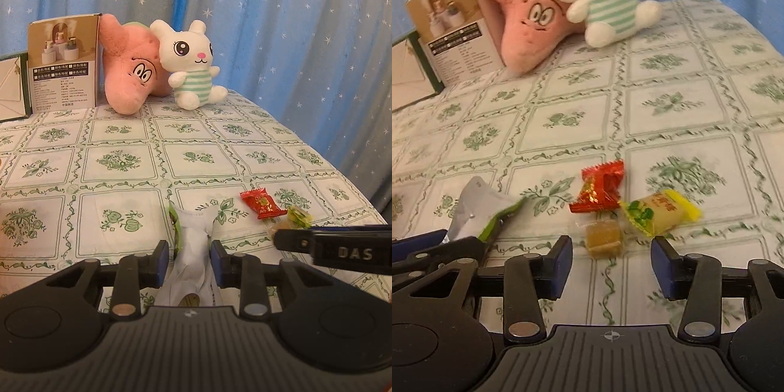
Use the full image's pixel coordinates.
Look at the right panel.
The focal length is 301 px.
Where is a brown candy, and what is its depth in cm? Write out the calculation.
Position in the image: (604, 239)
Edges: (602, 220), (606, 258)
Apparent size = √((606 - 602)² + (258 - 220)²) = 38 px
Real size ≈ 2.3 cm
Distance from the camera = focal length × real size / apparent size = 301 × 2.3 / 38 = 18.2 cm
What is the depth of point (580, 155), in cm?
24.4
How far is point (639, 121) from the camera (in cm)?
25.5
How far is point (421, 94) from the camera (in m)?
0.459
